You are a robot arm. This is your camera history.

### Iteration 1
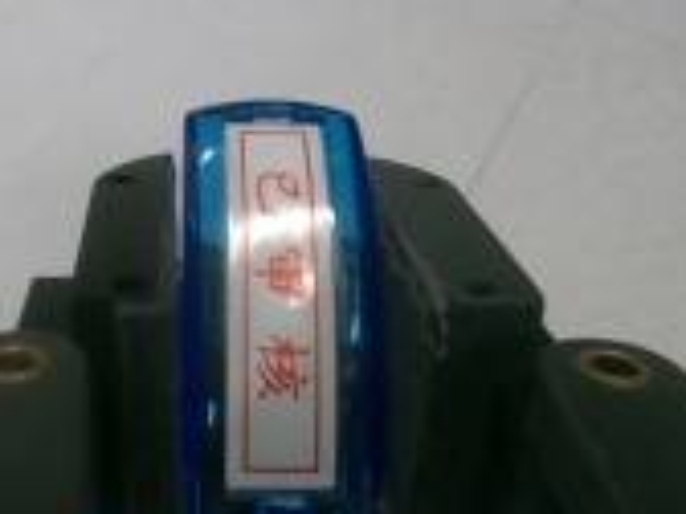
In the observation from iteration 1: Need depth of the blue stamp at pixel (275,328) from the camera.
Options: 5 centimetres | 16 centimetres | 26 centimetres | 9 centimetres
9 centimetres

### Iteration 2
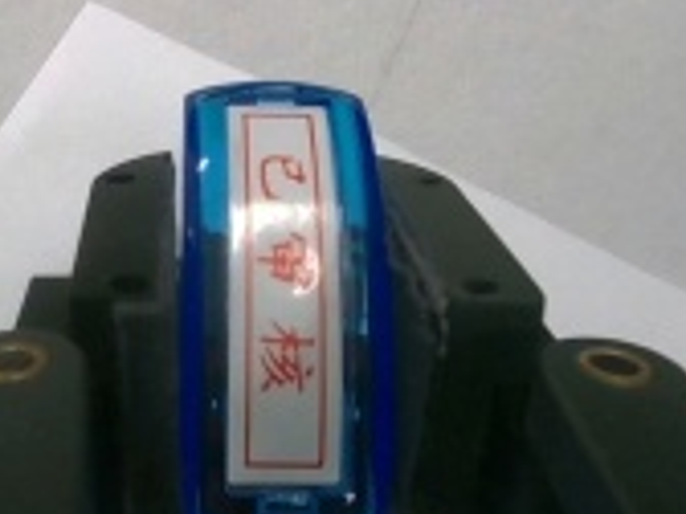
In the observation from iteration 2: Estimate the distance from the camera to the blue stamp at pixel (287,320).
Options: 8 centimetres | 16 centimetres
8 centimetres
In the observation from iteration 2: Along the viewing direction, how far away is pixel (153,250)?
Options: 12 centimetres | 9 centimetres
9 centimetres
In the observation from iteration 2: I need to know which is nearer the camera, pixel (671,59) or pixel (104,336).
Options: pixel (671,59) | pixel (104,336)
pixel (104,336)
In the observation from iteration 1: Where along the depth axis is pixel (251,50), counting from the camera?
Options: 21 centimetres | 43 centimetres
21 centimetres
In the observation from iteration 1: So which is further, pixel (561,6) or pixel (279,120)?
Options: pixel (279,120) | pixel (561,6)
pixel (561,6)
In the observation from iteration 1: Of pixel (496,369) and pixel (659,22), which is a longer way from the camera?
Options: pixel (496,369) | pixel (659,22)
pixel (659,22)
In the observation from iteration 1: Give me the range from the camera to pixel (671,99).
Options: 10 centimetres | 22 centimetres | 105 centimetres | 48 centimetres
22 centimetres
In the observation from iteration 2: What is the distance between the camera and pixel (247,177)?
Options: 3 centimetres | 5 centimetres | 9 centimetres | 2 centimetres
9 centimetres
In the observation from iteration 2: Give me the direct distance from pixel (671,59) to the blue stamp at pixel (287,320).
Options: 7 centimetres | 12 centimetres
12 centimetres
